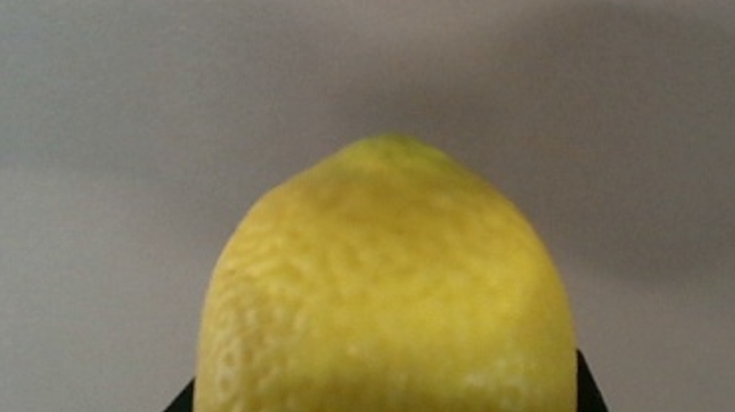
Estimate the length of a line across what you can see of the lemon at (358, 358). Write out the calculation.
Real size ≈ 5.8 cm
Endpoints: (198, 358), (574, 358)
Apparent size = 574 - 198 = 376 px
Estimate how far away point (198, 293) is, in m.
0.24
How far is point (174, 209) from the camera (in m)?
0.23
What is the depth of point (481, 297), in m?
0.11
